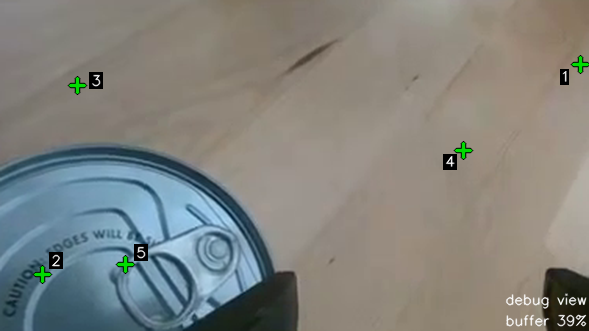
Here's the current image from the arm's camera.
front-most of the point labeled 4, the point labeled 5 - the point labeled 5
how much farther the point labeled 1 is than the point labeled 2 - 6.9 inches
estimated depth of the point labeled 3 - 6.6 inches
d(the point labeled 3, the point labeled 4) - 6.4 inches
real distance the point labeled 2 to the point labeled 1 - 12.0 inches
